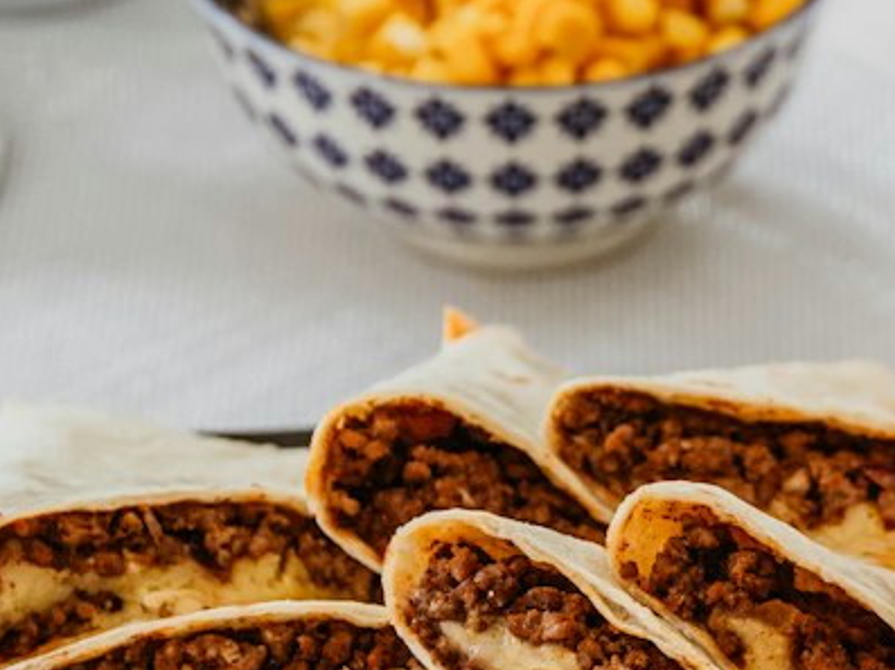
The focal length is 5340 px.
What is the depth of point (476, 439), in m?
0.977
